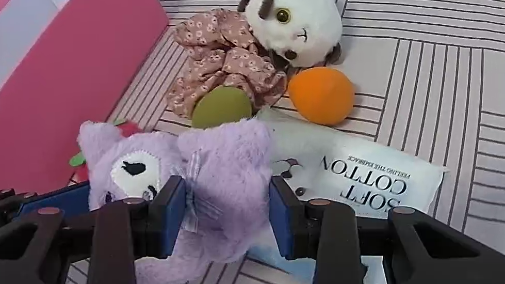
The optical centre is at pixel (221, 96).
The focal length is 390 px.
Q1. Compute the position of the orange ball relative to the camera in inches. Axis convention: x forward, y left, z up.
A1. 9.8, -2.5, 0.2

